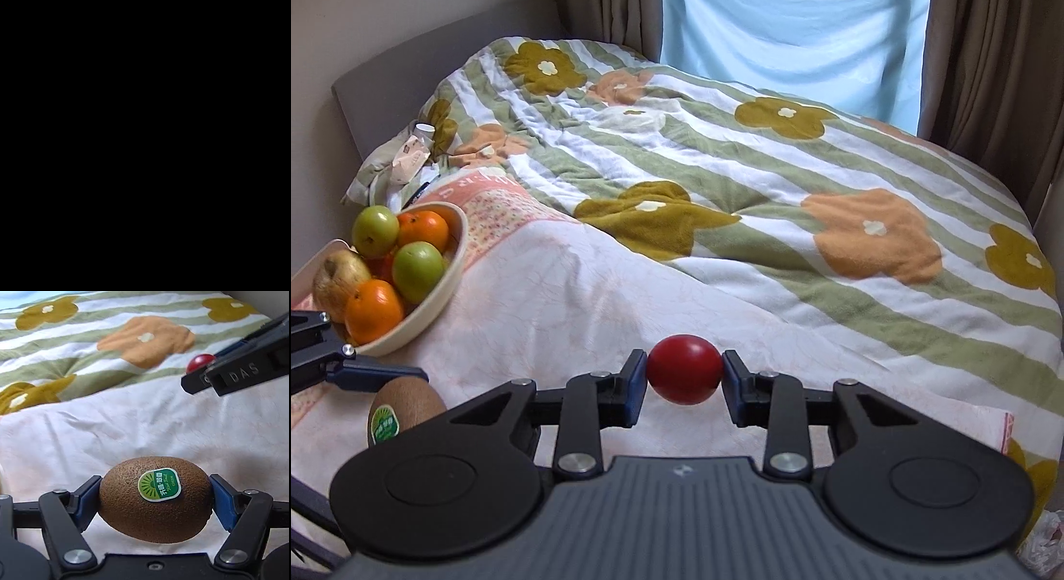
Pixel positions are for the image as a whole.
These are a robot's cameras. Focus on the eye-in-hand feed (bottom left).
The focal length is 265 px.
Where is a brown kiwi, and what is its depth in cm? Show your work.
Pixel: (156, 499)
Edge pixels: (99, 496), (212, 502)
Apparent size = sqrt((212 - 99)**2 + (502 - 496)**2) = 113 px
True size ~ 5.6 cm
Distance = focal length * true size / apparent size = 265 * 5.6 / 113 = 13.1 cm
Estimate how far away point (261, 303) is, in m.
1.040
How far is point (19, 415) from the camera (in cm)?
29.8
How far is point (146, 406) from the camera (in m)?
0.302
